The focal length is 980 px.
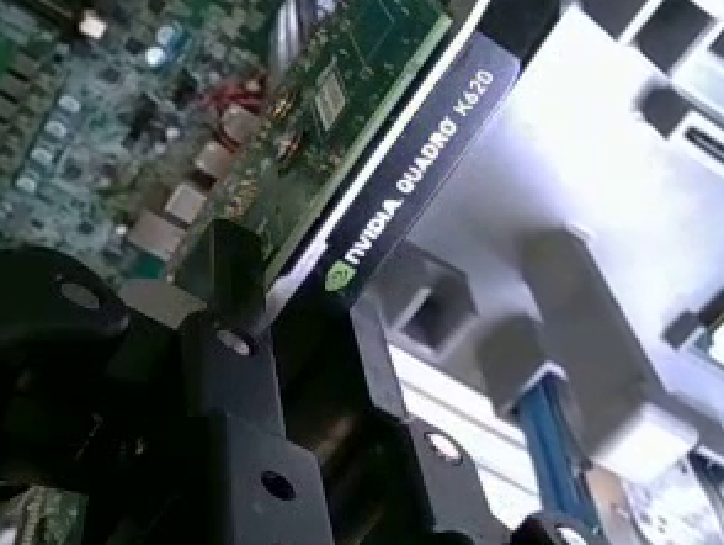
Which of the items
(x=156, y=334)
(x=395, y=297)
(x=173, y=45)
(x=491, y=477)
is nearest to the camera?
(x=156, y=334)

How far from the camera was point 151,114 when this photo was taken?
38.6 cm

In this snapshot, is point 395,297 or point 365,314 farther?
point 395,297

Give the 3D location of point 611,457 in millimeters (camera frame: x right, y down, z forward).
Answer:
(85, 64, 341)

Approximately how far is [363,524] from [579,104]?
33.8 centimetres

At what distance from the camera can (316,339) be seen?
0.455 ft

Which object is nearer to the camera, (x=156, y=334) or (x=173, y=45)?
(x=156, y=334)

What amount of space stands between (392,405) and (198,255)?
38 millimetres

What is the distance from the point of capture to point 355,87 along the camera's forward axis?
5.42 inches

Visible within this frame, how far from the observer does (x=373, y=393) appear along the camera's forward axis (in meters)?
0.125

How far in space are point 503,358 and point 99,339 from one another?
0.381 metres

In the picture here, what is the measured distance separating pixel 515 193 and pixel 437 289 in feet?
0.179

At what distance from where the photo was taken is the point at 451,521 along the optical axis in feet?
0.347

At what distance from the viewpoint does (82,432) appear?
0.104 m

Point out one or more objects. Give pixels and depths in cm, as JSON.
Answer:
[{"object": "gpu", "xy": [407, 70], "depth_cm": 12.7}]

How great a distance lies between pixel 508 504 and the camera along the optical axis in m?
0.542

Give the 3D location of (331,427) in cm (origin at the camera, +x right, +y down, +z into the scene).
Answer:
(-0.4, 2.0, 12.8)

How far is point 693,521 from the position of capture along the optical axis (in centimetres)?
43.1
